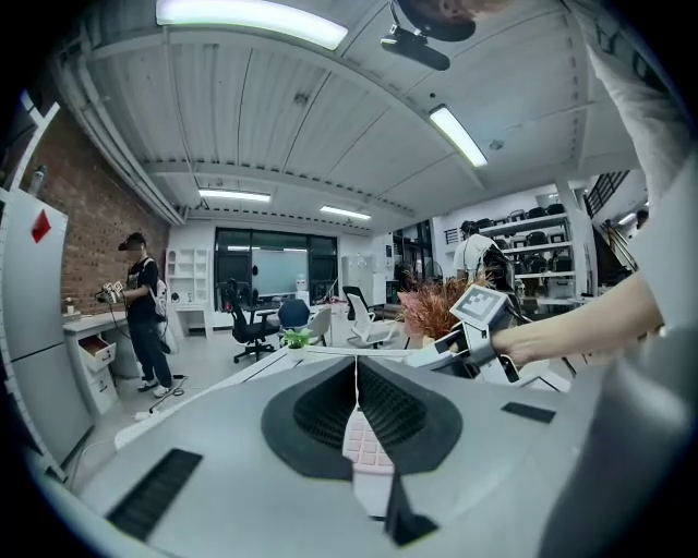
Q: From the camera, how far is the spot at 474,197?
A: 2.98 m
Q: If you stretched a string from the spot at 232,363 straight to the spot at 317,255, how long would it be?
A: 3.43 m
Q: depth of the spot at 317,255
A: 4.65 m
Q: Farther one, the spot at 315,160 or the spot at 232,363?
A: the spot at 315,160
